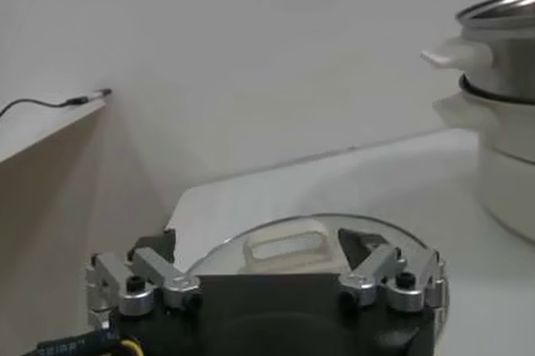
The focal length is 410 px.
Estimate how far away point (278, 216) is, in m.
0.57
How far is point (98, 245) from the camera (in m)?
0.84
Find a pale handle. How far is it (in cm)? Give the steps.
Position in the image: (460, 53)
Edges: (428, 50), (492, 57)
Size in the image = sqrt((492 - 428)^2 + (57 - 50)^2) = 64 px
Actual size ≈ 6.1 cm
Depth = focal length * actual size / size in the image = 410 * 6.1 / 64 = 39.1 cm
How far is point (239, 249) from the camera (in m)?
0.51
